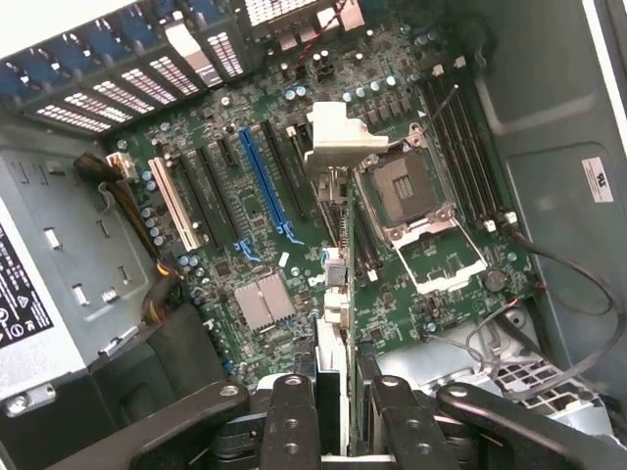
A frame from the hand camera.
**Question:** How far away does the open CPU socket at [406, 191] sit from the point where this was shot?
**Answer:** Approximately 35.2 cm.

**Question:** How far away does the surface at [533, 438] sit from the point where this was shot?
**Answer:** Approximately 8.1 cm.

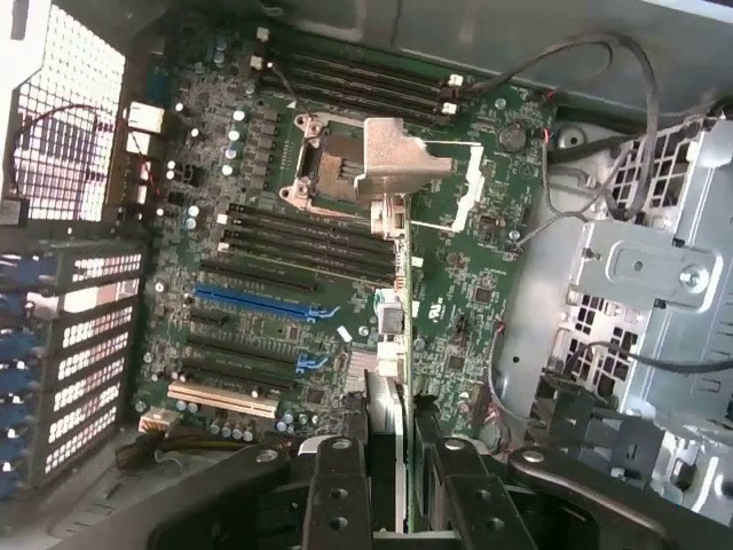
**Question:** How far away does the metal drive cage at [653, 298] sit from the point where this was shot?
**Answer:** Approximately 28.1 cm.

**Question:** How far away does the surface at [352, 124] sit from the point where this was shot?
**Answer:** Approximately 34.3 cm.

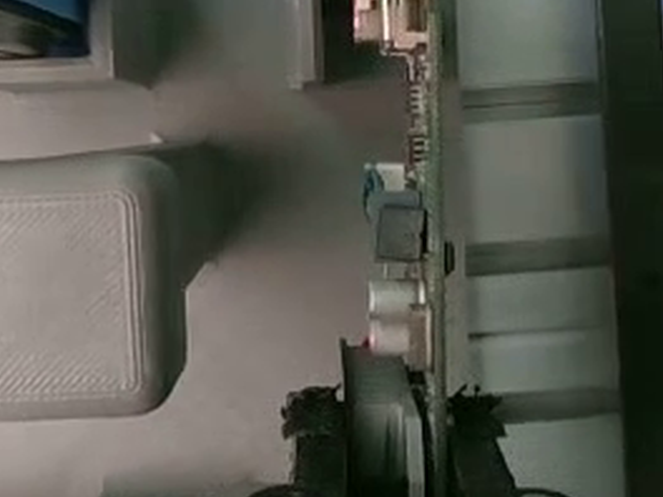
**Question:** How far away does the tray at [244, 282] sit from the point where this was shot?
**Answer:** Approximately 25.3 cm.

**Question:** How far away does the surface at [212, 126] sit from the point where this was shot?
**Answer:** Approximately 24.8 cm.

